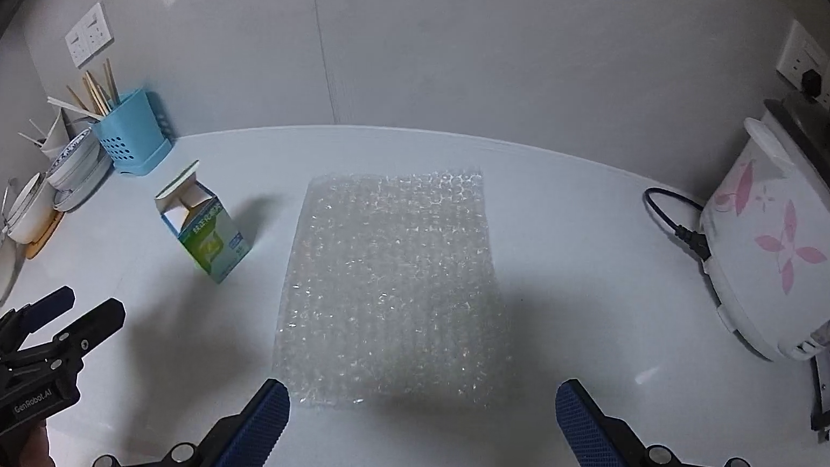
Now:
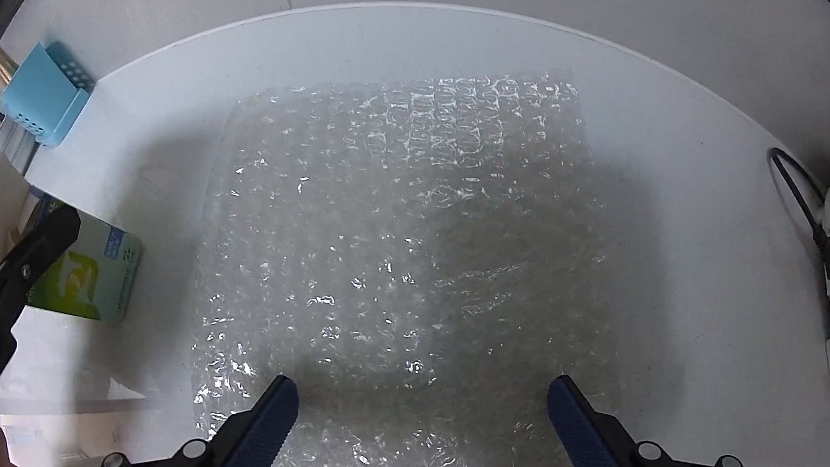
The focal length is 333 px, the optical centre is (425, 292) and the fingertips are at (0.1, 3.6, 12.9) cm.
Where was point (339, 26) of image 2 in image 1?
[365, 139]
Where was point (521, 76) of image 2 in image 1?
[453, 171]
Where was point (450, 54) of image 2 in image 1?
[421, 160]
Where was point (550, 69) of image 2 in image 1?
[472, 167]
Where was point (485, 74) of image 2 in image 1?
[436, 170]
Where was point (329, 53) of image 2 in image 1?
[360, 156]
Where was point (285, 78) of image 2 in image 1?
[336, 168]
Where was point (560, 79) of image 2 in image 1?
[474, 172]
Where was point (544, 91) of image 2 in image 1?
[464, 179]
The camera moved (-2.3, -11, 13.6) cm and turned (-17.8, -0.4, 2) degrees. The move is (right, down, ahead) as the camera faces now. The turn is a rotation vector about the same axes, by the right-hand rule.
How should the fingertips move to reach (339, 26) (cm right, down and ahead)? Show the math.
In image 1: (365, 139)
Lens distortion: too large to triangulate
Depth by eye ≈ 16.1 cm
Right of the camera ≈ -5.7 cm
Down from the camera ≈ -17.5 cm
Offset = (right, down, depth) - fingertips = (-5.7, -17.5, 16.1) - (0.1, 3.6, 12.9) = (-5.8, -21.1, 3.2) cm
Would closing now pinch that exact spot? no
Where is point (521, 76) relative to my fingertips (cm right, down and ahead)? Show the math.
In image 1: (453, 171)
Lens distortion: too large to triangulate
Depth by eye ≈ 14.4 cm
Right of the camera ≈ 5.1 cm
Down from the camera ≈ -11.4 cm
Offset = (right, down, depth) - fingertips = (5.1, -11.4, 14.4) - (0.1, 3.6, 12.9) = (5.0, -15.0, 1.5) cm
Would closing now pinch that exact spot? no
